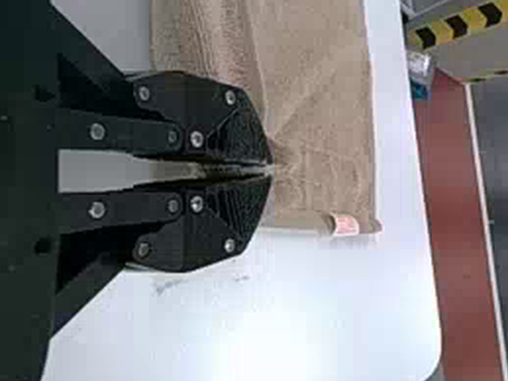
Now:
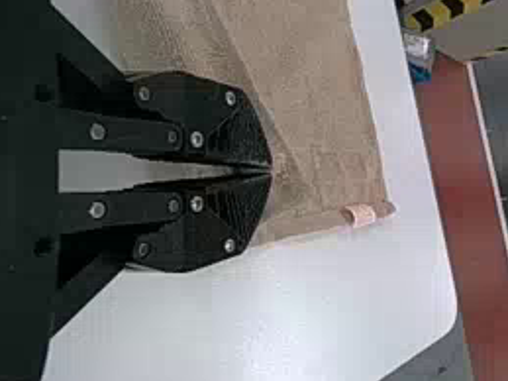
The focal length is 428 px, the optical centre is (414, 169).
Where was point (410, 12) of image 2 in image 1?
[414, 29]
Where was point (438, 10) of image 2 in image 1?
[441, 29]
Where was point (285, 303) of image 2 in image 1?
[259, 346]
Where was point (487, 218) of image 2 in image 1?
[473, 240]
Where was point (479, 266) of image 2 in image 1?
[461, 288]
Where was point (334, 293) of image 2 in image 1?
[313, 334]
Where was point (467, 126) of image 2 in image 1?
[461, 146]
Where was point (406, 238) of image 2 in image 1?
[395, 273]
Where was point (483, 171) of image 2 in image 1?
[473, 193]
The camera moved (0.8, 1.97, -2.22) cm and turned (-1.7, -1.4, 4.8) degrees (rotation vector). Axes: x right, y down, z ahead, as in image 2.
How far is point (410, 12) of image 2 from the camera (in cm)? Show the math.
In image 1: (414, 29)
Lens distortion: small
With the camera's turn undone = (414, 29) rotated by (1.7, 1.4, -4.8) degrees = (412, 15)
Shift in y = 15 - 12 = 3 px, too small to triangulate
Estimated depth ≈ 235.9 cm
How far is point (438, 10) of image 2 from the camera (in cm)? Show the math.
In image 1: (441, 29)
Lens distortion: small
With the camera's turn undone = (441, 29) rotated by (1.7, 1.4, -4.8) degrees = (439, 12)
Shift in y = 12 - 10 = 2 px, too small to triangulate
Estimated depth ≈ 230.4 cm
